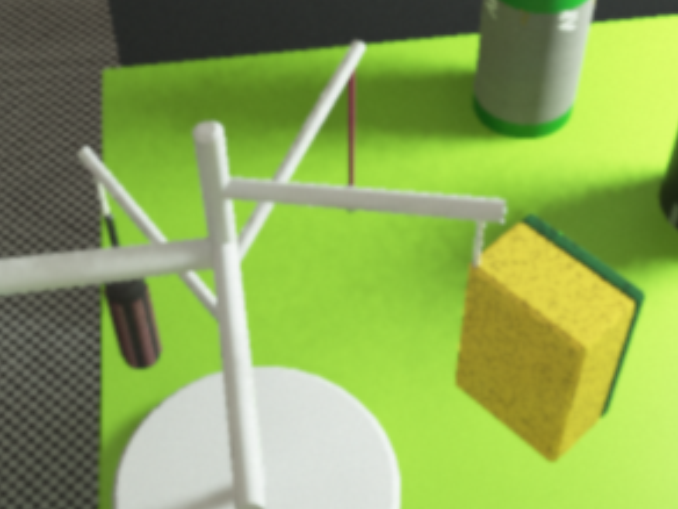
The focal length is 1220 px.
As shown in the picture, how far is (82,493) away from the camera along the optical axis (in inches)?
53.51

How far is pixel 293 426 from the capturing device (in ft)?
2.235

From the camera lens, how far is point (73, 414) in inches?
56.06

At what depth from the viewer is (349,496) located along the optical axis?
65.4 centimetres

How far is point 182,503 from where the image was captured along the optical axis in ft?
2.139

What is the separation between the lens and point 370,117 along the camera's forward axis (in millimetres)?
852

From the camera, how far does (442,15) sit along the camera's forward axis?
1.119 m

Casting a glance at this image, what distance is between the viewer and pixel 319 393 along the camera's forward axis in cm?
69.4

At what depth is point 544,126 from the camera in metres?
0.829
